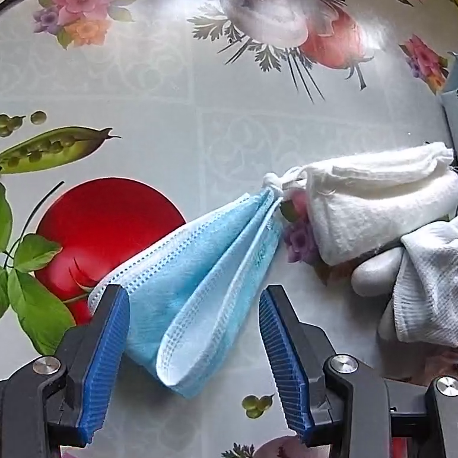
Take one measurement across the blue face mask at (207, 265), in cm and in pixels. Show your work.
True span ≈ 8.6 cm
Opposite edges: (131, 358), (271, 188)
Span in pixels = √((271 − 131)² + (358 − 188)²) = 220 px
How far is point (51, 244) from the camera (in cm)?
14.7
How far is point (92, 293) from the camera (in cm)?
13.3
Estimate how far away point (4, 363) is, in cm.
13.1
